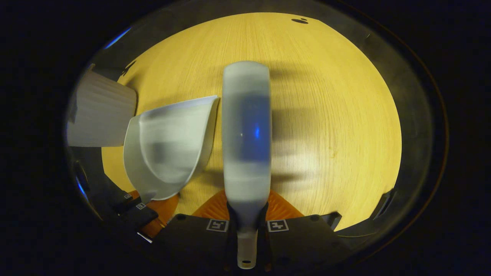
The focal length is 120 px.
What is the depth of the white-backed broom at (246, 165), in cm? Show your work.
True size ~ 3.5 cm
Edge pixels: (223, 165), (270, 165)
Apparent size = 270 - 223 = 47 px
Distance = focal length * true size / apparent size = 120 * 3.5 / 47 = 8.9 cm
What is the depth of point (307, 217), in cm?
6.4
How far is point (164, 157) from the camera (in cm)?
21.3
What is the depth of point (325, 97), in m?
0.17
